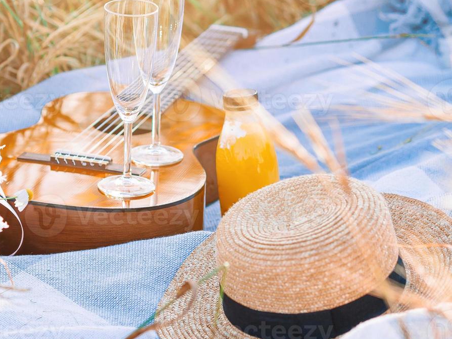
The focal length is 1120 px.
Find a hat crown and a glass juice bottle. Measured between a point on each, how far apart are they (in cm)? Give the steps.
Hat crown: pixel (306, 244), depth: about 114.9 cm
Glass juice bottle: pixel (243, 150), depth: about 150.1 cm
Gap in the image plane: about 8.7 cm
Depth gap = 150.1 - 114.9 = 35.2 cm
Straight-line distance = sqrt(gap in the image plane^2 + depth gap^2) = sqrt(8.7^2 + 35.2^2) = 36.3 cm
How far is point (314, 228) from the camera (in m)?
1.16
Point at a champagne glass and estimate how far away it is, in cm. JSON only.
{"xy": [129, 80], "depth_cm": 131.4}
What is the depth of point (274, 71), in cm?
188.1
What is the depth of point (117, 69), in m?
1.31
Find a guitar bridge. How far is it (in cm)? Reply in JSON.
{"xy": [78, 161], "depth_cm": 152.0}
